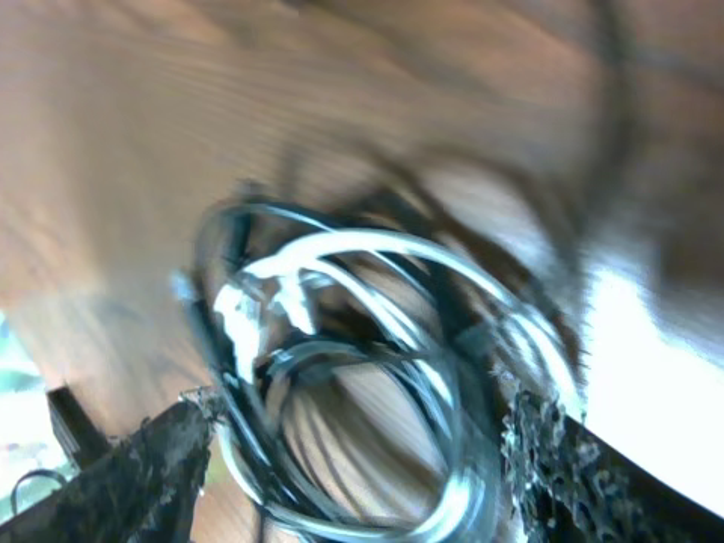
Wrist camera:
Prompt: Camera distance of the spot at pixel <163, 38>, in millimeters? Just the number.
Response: 226

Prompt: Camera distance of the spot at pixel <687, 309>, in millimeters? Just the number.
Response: 106

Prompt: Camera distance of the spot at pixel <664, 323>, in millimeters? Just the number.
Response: 109

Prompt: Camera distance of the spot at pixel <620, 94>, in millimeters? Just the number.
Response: 105

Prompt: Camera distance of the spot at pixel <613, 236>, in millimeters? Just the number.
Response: 112

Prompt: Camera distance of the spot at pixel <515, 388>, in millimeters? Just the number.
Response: 139

